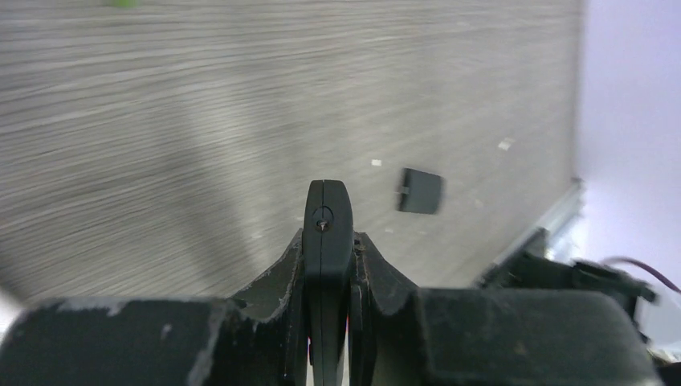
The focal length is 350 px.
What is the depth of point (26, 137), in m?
0.140
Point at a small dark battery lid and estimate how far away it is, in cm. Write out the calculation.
Position in the image: (422, 184)
Edges: (418, 212), (423, 172)
Span in the image = √((423 - 418)² + (212 - 172)²) = 40 px
Actual span ≈ 3.7 cm
Distance from the camera = focal length · actual span / span in the image = 350 · 3.7 / 40 = 32.4 cm
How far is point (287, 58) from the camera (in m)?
0.214
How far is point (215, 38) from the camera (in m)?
0.184
